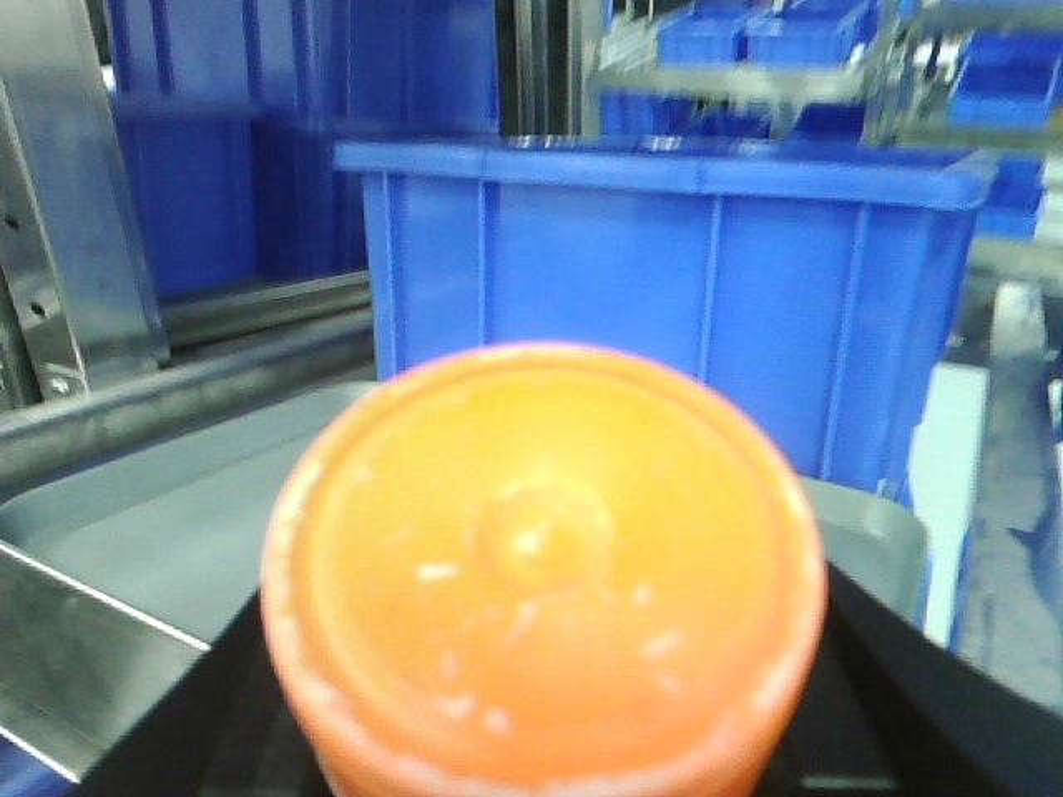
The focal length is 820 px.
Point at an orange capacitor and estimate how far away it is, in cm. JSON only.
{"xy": [540, 567], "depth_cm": 8.1}
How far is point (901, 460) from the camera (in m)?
0.40
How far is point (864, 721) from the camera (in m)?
0.08
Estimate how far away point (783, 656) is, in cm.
7.4
